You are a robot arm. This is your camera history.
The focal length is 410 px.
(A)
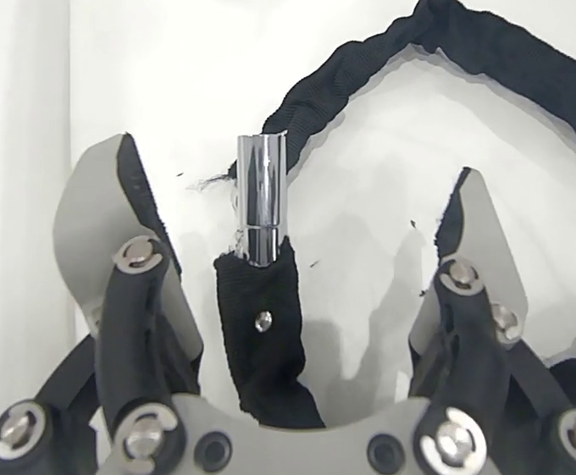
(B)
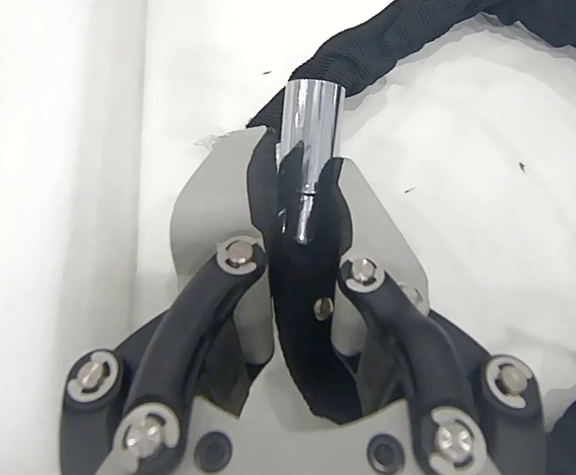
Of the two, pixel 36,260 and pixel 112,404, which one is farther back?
pixel 36,260
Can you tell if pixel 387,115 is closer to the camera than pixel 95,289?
no
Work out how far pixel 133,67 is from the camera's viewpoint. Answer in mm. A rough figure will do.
158 mm
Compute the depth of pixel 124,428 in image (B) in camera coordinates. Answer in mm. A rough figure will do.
64 mm
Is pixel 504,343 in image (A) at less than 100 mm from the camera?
yes
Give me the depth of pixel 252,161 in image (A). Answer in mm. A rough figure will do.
145 mm
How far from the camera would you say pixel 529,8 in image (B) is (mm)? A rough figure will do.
154 mm
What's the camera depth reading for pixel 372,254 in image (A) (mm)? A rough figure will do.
175 mm
